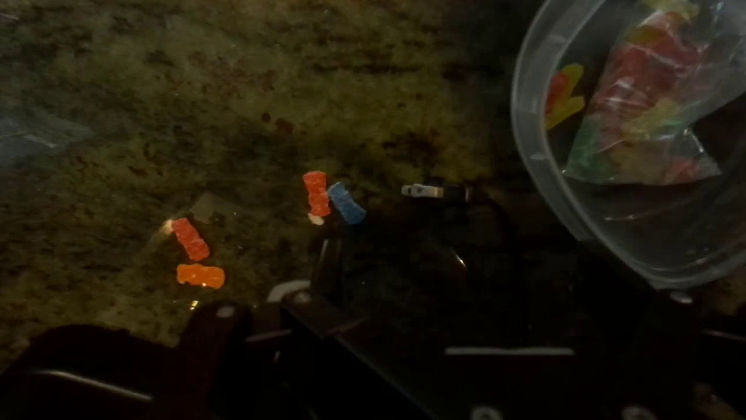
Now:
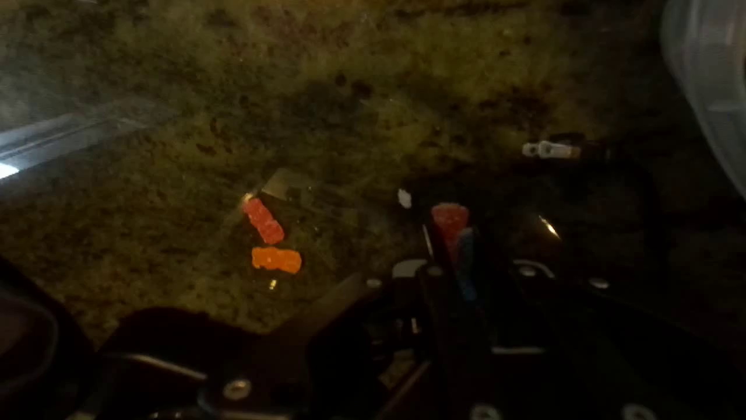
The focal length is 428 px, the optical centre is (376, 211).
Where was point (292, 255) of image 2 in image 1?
[216, 271]
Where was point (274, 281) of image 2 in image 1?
[197, 297]
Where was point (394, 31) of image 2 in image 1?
[312, 81]
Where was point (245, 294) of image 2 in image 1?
[168, 310]
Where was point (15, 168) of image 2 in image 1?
out of view
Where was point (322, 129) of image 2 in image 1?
[248, 158]
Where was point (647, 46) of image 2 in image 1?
[508, 107]
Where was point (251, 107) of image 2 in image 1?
[183, 135]
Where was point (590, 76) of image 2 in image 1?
[467, 127]
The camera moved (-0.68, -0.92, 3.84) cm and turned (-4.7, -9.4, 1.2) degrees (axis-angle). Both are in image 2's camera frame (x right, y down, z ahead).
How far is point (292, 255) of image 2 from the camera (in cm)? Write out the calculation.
Same point in image 1: (216, 271)
Lens distortion: small
With the camera's turn undone = (216, 271) rotated by (4.7, 9.4, -1.2) degrees = (294, 236)
Shift in y = 236 − 255 = -19 px
Pixels from centre = 236 − 211 = 25 px
Depth = (focal length × move down − pixels from centre × move ahead) / shift = (428 × (-0.92) − 25 × 3.84) / (-19) = (-393.76 − 96) / (-19) = -489.76 / (-19) = 25.8 cm
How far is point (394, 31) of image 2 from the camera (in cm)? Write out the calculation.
Same point in image 1: (312, 81)
Lens distortion: small
With the camera's turn undone = (312, 81) rotated by (4.7, 9.4, -1.2) degrees = (379, 44)
Shift in x = 379 − 394 = -15 px
Pixels from centre = 379 − 376 = 3 px
Depth = (focal length × move right − pixels from centre × move ahead) / shift = (428 × (-0.68) − 3 × 3.84) / (-15) = (-291.04 − 11.52) / (-15) = -302.56 / (-15) = 20.2 cm
